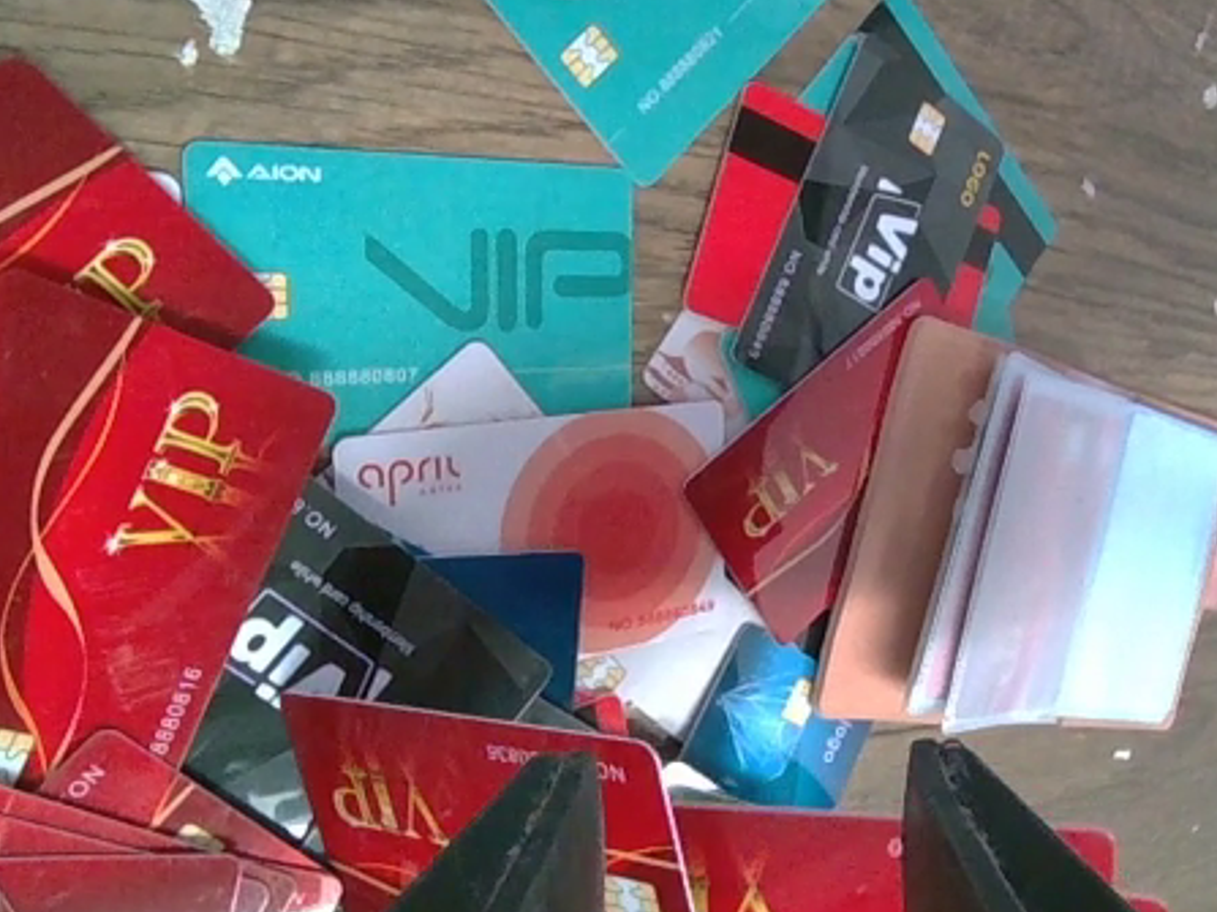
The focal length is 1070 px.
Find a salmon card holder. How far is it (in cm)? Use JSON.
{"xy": [1038, 551], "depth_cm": 28.4}
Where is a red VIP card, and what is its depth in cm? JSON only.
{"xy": [104, 534], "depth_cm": 17.2}
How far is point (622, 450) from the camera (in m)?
0.23
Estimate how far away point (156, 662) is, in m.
0.18
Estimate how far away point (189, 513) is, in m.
0.18
